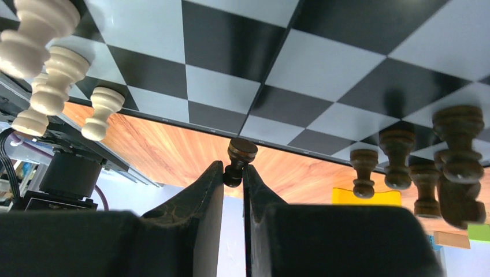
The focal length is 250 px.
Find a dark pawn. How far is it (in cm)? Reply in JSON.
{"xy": [241, 150], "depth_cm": 12.6}
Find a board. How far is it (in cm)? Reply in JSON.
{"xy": [225, 86], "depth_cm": 11.1}
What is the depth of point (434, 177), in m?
0.145
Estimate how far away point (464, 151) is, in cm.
9.0
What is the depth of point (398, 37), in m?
0.070
